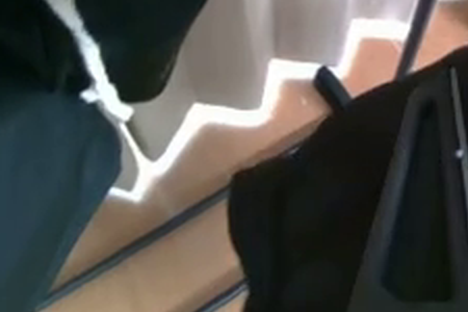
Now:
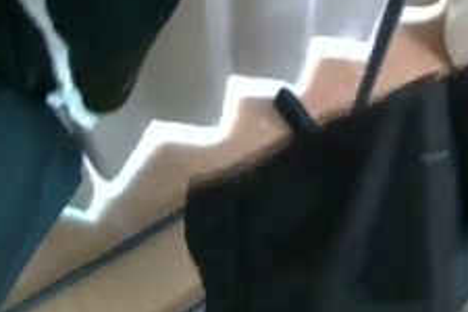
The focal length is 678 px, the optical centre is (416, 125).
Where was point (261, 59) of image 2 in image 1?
[302, 40]
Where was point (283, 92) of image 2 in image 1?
[323, 73]
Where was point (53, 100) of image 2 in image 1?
[86, 96]
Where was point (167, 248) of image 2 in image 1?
[210, 227]
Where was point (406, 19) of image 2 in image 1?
out of view
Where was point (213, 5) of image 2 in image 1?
out of view
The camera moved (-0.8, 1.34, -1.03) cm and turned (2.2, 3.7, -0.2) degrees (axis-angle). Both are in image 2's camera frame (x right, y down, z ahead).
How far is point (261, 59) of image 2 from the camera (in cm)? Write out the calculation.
Same point in image 1: (302, 40)
Lens distortion: small
With the camera's turn undone = (302, 40) rotated by (-2.2, -3.7, 0.2) degrees = (257, 65)
Parallax in y = 65 - 59 = 6 px, too small to triangulate
Estimated depth ~ 131.1 cm
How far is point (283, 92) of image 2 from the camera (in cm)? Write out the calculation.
Same point in image 1: (323, 73)
Lens distortion: small
With the camera's turn undone = (323, 73) rotated by (-2.2, -3.7, 0.2) degrees = (278, 98)
Parallax in y = 98 - 92 = 6 px, too small to triangulate
Estimated depth ~ 143.4 cm
